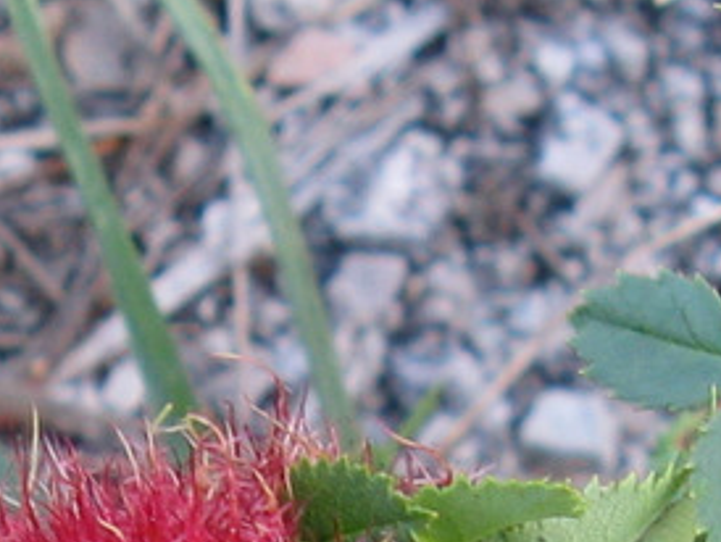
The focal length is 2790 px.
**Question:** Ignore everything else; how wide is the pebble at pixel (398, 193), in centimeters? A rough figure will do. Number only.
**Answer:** 1

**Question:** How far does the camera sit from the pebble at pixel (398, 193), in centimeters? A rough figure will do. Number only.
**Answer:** 26

